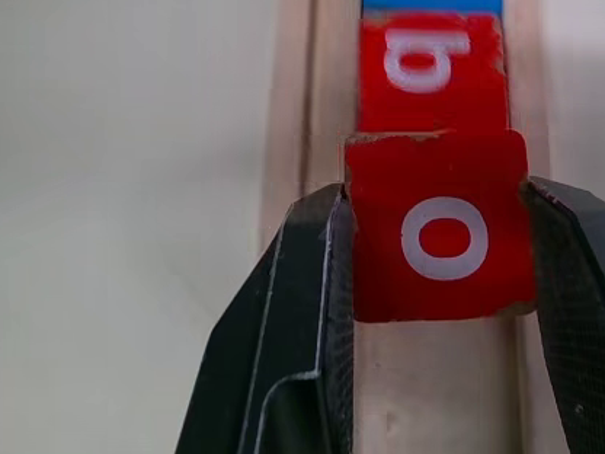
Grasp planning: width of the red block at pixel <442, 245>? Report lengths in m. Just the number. 0.03
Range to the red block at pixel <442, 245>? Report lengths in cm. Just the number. 9
